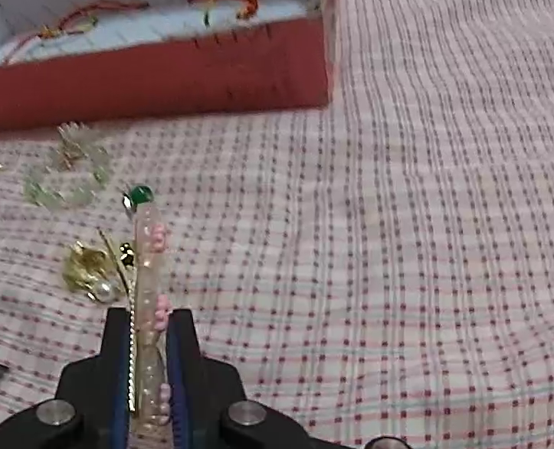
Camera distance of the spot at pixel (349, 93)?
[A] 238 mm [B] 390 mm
[A]
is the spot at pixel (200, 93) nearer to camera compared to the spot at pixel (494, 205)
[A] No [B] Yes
[A]
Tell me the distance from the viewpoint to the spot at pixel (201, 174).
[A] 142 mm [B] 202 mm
[B]
